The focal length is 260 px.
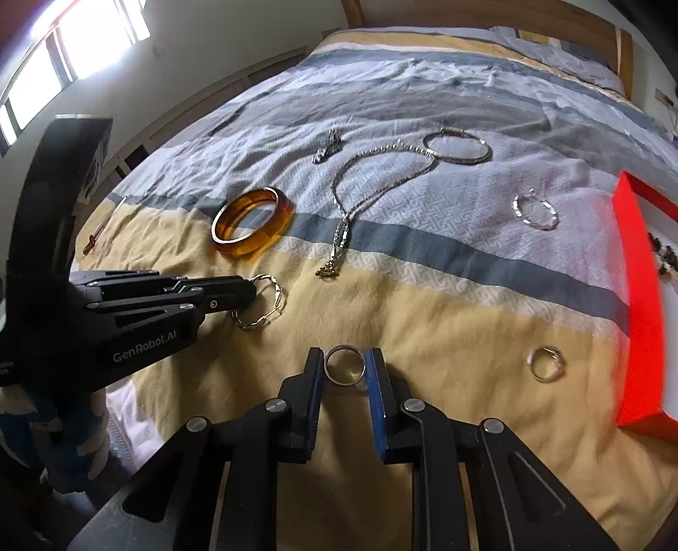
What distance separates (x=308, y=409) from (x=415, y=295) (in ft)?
0.274

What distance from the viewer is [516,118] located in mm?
236

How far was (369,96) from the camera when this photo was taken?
0.343 m

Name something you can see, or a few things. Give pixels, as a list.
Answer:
- thin red-tipped stick (90,244)
- plain silver ring (344,365)

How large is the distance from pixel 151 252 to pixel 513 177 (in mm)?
372

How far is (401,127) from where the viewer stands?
249 mm

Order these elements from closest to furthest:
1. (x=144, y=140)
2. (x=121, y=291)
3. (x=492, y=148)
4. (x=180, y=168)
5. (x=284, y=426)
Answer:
(x=284, y=426) < (x=121, y=291) < (x=492, y=148) < (x=180, y=168) < (x=144, y=140)

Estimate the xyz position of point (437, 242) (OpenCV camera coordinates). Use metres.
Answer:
(0.057, -0.029, 0.152)

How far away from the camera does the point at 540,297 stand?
0.117 meters

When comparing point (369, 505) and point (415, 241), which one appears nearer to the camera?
point (369, 505)

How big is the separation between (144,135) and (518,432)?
156.3 cm

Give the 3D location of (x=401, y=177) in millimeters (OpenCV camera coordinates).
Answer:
(46, -90, 194)

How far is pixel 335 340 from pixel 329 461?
6.0 centimetres

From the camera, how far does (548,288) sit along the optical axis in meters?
0.118

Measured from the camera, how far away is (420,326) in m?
0.125

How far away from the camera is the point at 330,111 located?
32.7 cm

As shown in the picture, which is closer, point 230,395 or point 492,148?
point 230,395

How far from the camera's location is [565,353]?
96 millimetres
